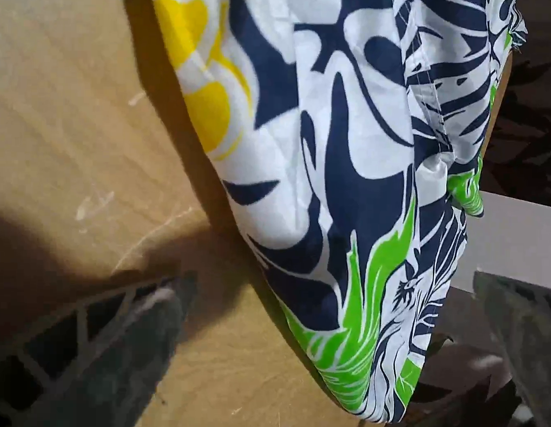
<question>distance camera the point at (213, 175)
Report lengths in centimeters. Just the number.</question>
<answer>13</answer>
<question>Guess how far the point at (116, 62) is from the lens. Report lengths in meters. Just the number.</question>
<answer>0.09</answer>
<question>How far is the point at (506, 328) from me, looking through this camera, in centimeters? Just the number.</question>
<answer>9</answer>
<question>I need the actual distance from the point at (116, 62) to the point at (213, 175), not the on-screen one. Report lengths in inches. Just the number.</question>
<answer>2</answer>
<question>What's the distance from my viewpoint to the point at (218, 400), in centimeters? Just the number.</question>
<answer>17</answer>
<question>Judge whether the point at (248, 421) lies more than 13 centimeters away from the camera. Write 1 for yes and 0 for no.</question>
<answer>1</answer>
